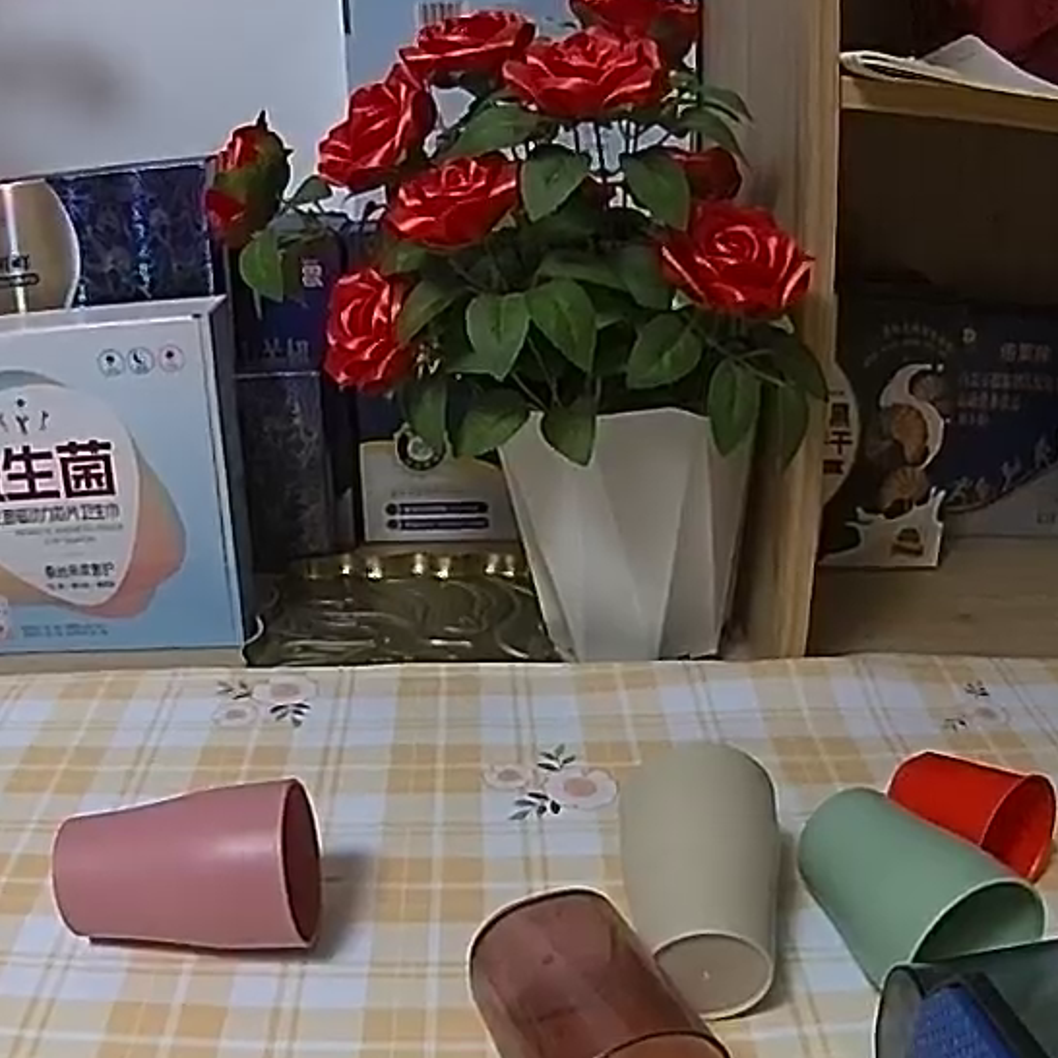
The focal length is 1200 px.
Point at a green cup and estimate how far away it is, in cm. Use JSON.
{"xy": [907, 882], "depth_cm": 43.2}
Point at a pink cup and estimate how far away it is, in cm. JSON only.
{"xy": [190, 867], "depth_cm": 47.3}
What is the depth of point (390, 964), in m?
0.50
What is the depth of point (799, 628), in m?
0.71
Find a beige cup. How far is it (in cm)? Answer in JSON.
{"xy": [698, 876], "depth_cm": 45.4}
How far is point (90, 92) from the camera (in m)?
0.93
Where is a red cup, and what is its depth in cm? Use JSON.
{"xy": [979, 809], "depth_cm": 48.1}
